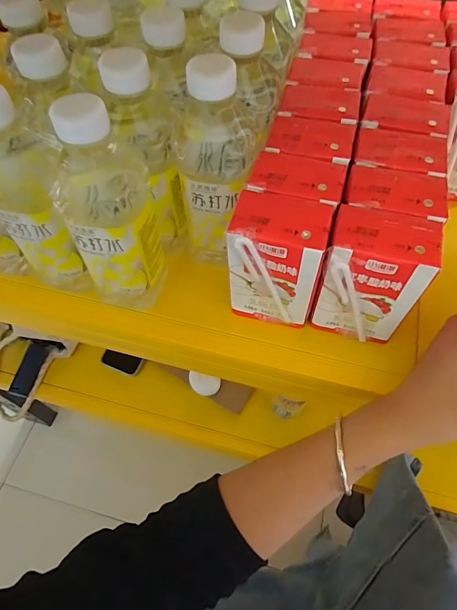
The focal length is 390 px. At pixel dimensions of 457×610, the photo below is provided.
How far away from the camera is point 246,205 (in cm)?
26.1

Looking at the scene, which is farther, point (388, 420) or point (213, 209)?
point (213, 209)

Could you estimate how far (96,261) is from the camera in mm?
293

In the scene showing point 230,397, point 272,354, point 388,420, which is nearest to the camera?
point 388,420

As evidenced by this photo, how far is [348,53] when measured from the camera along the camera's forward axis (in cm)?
34.9

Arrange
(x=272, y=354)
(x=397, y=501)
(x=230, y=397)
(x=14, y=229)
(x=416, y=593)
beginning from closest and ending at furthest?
1. (x=14, y=229)
2. (x=416, y=593)
3. (x=397, y=501)
4. (x=230, y=397)
5. (x=272, y=354)

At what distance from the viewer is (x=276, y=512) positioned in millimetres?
275

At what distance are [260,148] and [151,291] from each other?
145 mm

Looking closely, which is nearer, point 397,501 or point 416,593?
point 416,593

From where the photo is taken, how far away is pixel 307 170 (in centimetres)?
27.4

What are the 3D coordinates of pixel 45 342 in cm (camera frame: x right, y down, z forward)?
(-33.1, 6.8, 70.4)

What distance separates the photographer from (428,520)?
44.3 centimetres

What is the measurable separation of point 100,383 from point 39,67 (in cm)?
53.5

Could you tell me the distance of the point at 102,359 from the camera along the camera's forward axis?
697 mm

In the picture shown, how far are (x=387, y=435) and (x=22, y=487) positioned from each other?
40.70 inches

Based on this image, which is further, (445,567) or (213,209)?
(445,567)

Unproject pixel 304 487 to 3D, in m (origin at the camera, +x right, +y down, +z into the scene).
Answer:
(0.053, 0.128, 0.269)

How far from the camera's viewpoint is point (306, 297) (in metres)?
0.290

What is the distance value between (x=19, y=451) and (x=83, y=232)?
0.939 metres

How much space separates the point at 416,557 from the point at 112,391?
503 millimetres

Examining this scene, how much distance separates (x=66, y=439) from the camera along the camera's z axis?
105.6cm

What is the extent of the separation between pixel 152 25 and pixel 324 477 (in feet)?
1.113

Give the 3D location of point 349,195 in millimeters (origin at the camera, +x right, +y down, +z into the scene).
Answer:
(82, -74, 262)
